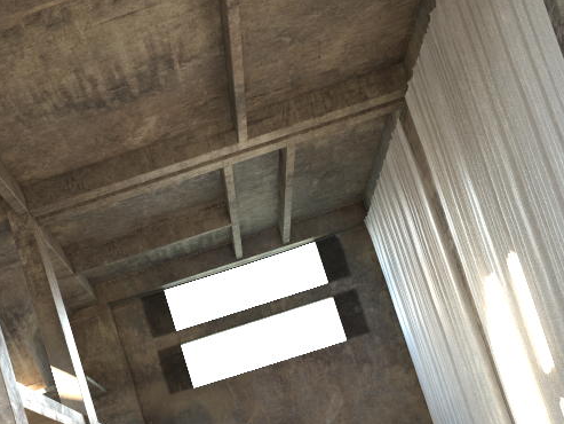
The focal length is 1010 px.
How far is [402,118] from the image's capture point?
75.5 feet

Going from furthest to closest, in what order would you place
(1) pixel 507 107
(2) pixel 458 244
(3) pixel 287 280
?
(3) pixel 287 280, (2) pixel 458 244, (1) pixel 507 107

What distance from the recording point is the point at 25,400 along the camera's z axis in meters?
13.4

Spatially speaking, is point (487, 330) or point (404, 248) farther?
point (404, 248)

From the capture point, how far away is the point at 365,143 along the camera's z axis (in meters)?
25.7

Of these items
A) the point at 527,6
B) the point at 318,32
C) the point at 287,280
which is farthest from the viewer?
the point at 287,280

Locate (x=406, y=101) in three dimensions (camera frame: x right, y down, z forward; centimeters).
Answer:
(246, -213, 2146)

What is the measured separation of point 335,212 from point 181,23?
46.1ft

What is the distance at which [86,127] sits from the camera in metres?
19.3

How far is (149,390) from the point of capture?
29096 mm

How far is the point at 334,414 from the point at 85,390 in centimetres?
1053

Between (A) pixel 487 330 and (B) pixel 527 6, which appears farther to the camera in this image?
(A) pixel 487 330

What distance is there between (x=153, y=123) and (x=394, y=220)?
8.02 meters

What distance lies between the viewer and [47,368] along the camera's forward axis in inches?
1085

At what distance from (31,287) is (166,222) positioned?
6.47 metres

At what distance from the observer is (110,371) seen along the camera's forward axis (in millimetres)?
28923

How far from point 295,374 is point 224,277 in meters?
30.3

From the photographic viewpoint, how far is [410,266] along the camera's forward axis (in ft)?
83.8

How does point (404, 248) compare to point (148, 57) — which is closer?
point (148, 57)

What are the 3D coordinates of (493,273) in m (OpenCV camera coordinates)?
(3.76, 1.12, 18.57)

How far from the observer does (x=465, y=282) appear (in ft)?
70.1

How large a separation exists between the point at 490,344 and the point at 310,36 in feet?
22.0

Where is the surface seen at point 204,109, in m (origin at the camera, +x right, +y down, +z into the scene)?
(-1.54, -1.96, 20.43)
